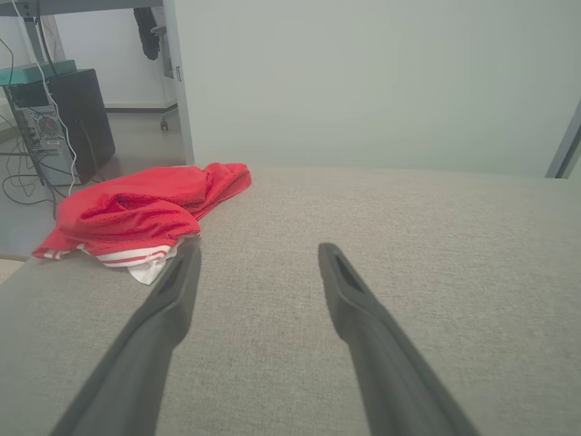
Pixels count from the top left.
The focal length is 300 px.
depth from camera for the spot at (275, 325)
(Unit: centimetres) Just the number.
23.5
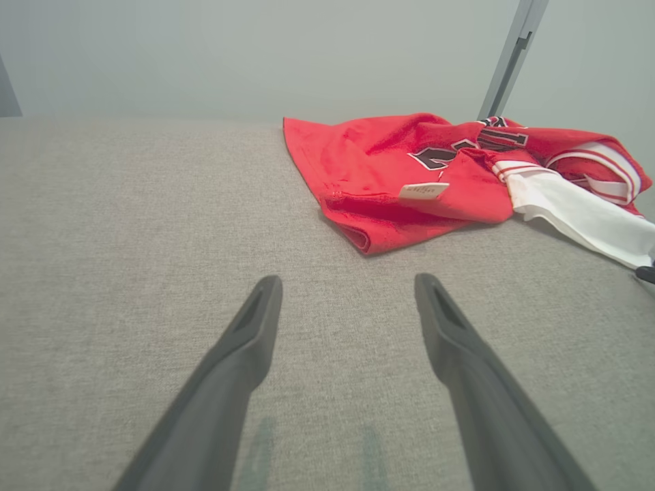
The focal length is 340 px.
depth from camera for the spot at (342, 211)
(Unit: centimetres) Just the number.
24.3
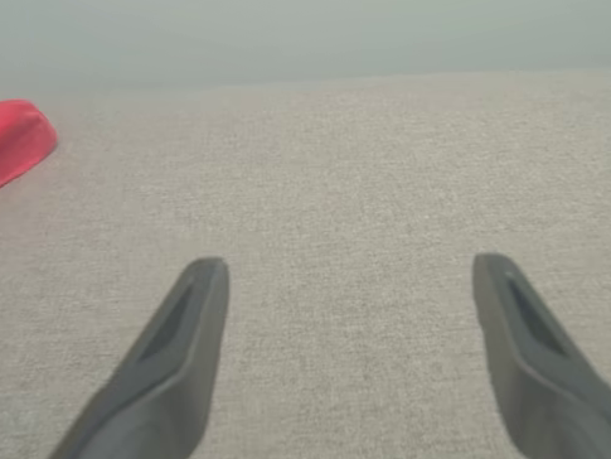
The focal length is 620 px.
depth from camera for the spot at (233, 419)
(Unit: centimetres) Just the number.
21.8
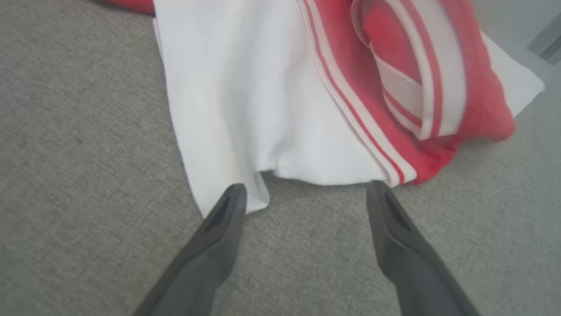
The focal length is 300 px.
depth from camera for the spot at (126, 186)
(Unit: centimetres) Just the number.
11.7
